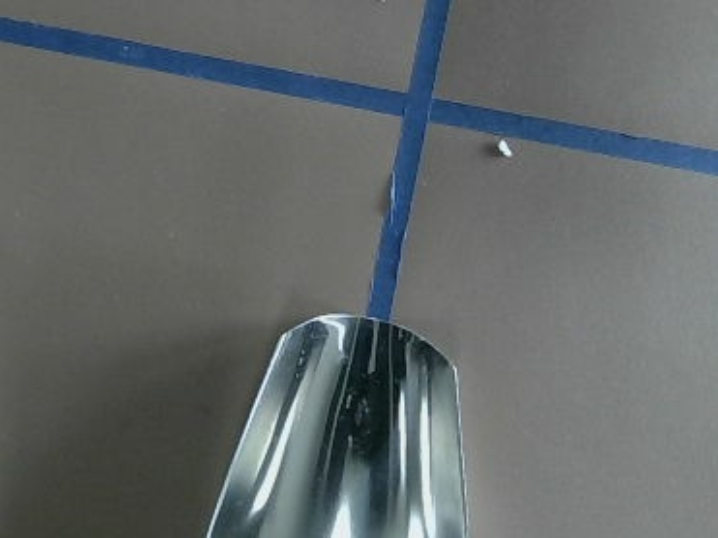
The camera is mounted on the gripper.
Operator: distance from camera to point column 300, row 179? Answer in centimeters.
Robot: Approximately 36.6 cm.
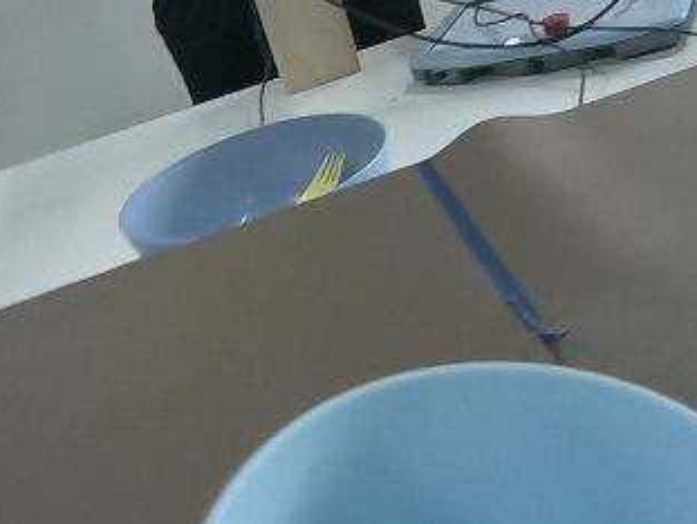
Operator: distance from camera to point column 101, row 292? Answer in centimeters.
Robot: Approximately 62.0 cm.
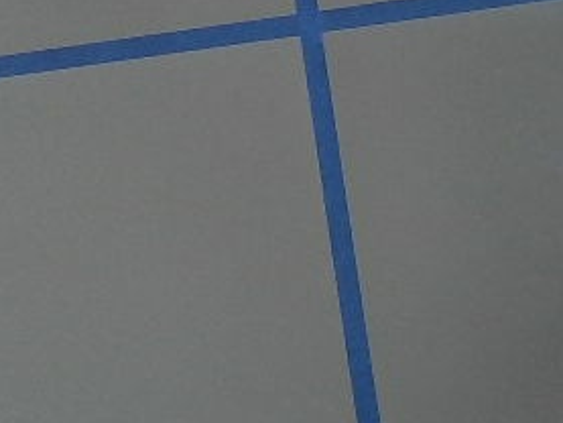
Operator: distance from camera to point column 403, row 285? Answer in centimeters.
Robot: Approximately 42.0 cm.
